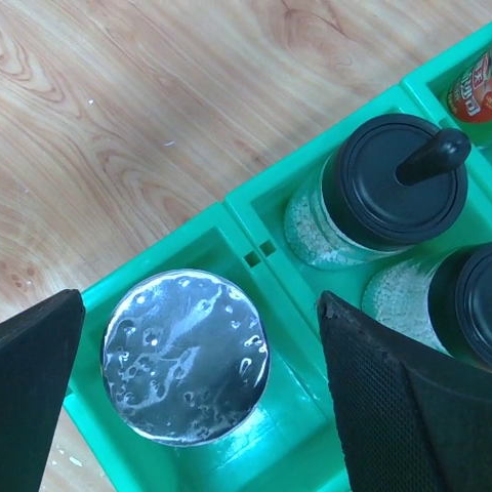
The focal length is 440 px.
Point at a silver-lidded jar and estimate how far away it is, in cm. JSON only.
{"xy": [186, 347], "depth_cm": 14.4}
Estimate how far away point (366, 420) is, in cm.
9.9
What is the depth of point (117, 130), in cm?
31.4
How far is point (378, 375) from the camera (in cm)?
9.1
